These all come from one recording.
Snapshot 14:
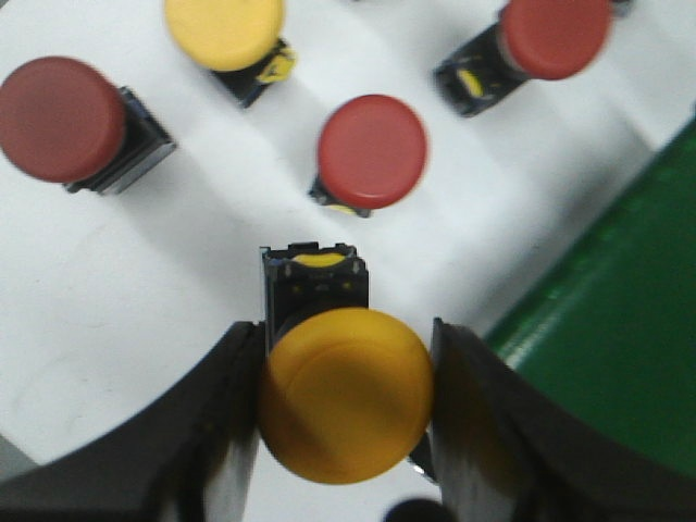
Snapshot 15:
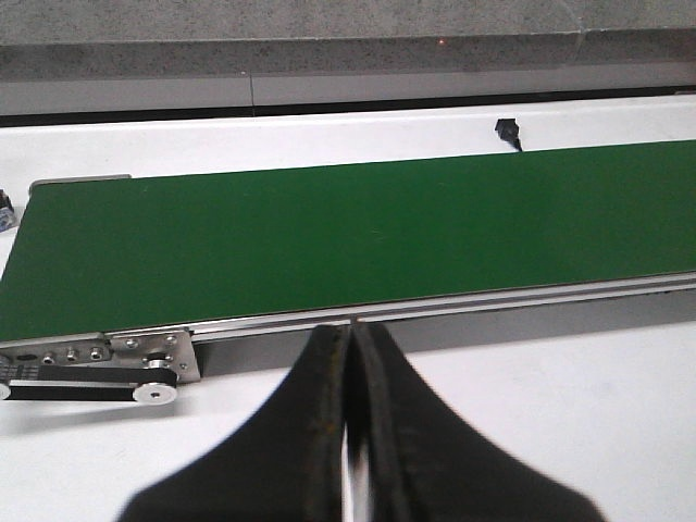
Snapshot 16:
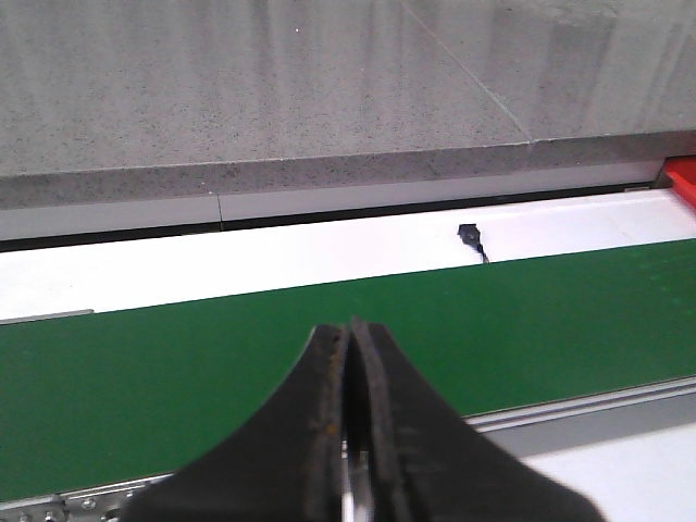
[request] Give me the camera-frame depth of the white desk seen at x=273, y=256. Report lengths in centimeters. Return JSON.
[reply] {"estimate_cm": 60.3}
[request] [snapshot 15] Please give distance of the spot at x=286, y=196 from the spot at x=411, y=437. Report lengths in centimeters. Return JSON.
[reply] {"estimate_cm": 37.2}
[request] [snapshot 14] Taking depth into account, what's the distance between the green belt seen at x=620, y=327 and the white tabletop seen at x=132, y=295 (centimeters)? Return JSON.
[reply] {"estimate_cm": 20.3}
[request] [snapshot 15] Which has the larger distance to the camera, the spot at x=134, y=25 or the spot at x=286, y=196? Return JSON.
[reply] {"estimate": "spot at x=134, y=25"}
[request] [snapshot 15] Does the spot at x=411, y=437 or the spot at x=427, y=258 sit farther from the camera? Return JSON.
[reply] {"estimate": "spot at x=427, y=258"}
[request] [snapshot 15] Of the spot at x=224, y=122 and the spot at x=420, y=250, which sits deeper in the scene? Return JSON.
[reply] {"estimate": "spot at x=224, y=122"}
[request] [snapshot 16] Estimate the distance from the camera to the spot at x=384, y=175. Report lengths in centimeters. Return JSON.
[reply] {"estimate_cm": 62.5}
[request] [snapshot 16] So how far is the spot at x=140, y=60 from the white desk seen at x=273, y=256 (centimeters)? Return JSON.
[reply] {"estimate_cm": 39.8}
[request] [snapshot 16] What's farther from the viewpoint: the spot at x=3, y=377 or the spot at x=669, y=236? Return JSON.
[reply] {"estimate": "spot at x=669, y=236"}
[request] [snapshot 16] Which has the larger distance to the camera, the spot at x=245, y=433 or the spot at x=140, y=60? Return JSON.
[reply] {"estimate": "spot at x=140, y=60"}
